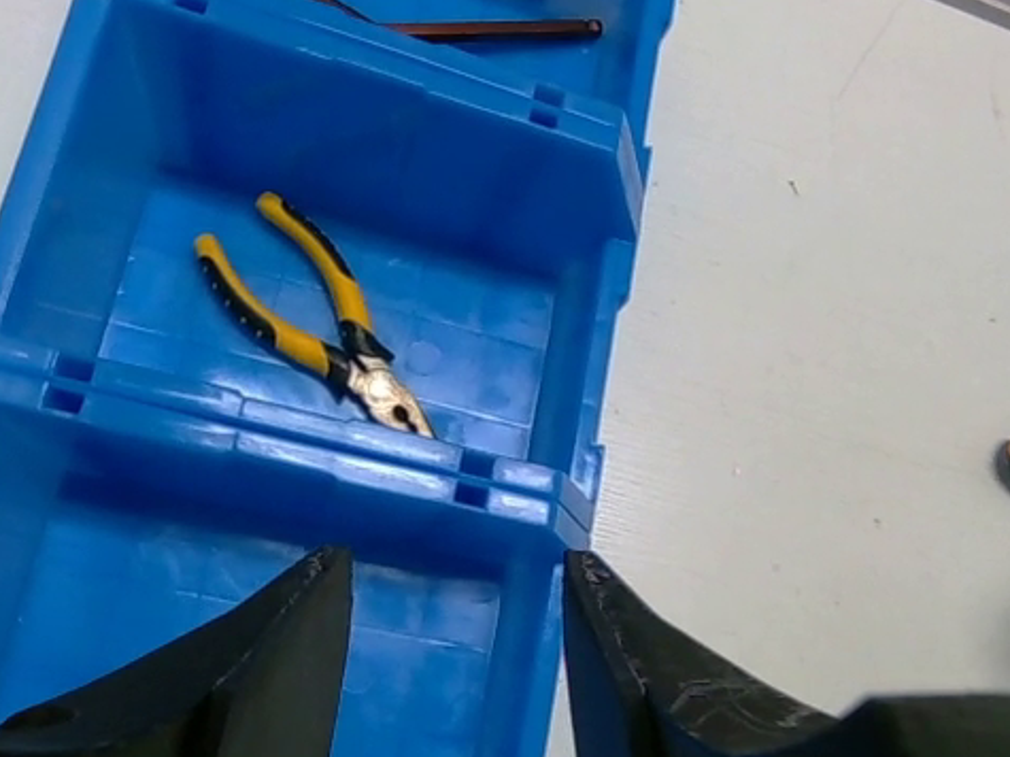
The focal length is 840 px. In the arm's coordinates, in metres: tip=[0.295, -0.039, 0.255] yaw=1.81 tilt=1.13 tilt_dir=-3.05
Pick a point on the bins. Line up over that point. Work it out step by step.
Bins: pixel (49, 275)
Where the gripper would land: (323, 624)
Gap right in the image ~ -0.109 m
Gap up in the image ~ 0.118 m
Image right, in the arm's axes = (cos(yaw), sin(yaw)) = (cos(1.81), sin(1.81)) = (-0.237, 0.972)
Image up, in the arm's axes = (-sin(yaw), cos(yaw)) = (-0.972, -0.237)
Move = gap right * image right + gap up * image up = -0.109 * (-0.237, 0.972) + 0.118 * (-0.972, -0.237) = (-0.089, -0.134) m
Goal = tip + move = (0.295, -0.039) + (-0.089, -0.134) = (0.206, -0.173) m
Distance to move = sqrt((-0.089)**2 + (-0.134)**2) = 0.161 m
Lined up before moving (within 0.02 m)? 0.161 >= 0.02, so no
